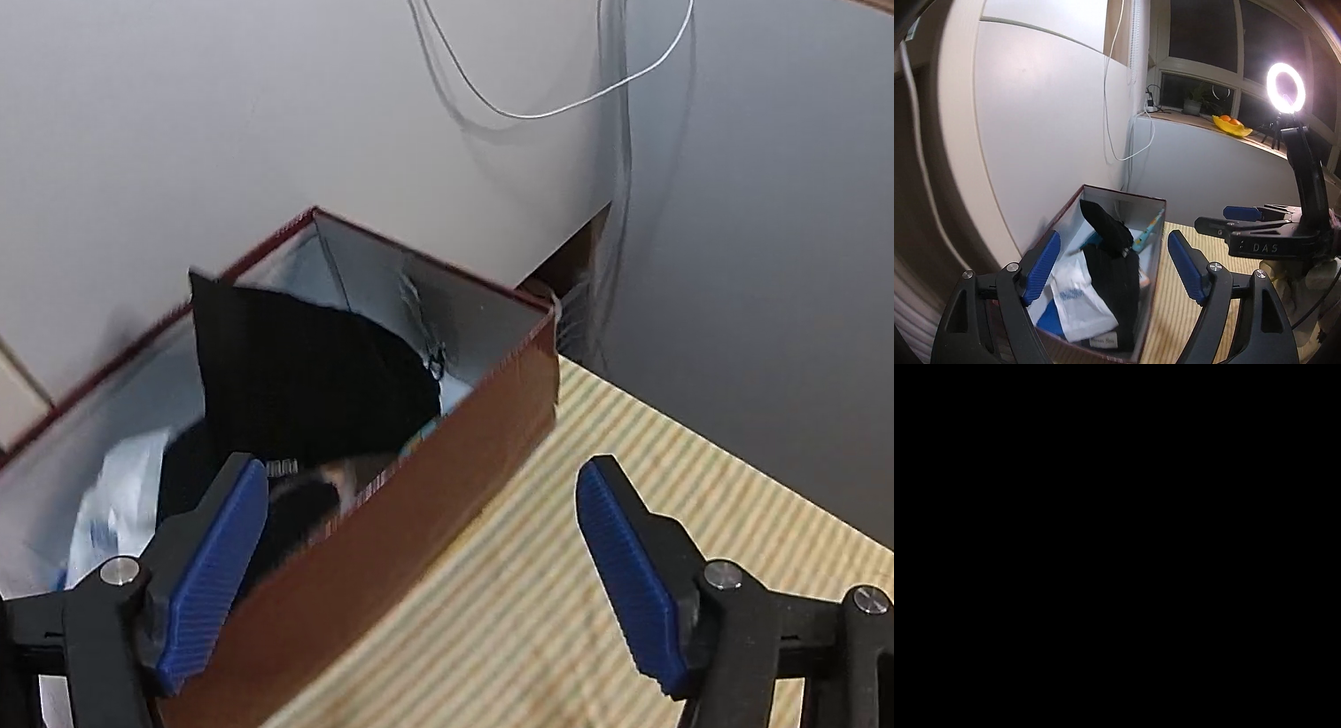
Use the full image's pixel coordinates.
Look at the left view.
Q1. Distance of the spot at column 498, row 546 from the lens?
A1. It's 0.286 m away.

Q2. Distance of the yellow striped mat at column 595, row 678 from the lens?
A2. It's 0.229 m away.

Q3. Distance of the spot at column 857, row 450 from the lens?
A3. It's 0.597 m away.

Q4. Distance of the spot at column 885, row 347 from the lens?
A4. It's 0.489 m away.

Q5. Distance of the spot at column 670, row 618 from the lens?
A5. It's 0.070 m away.

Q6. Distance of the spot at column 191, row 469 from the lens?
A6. It's 0.241 m away.

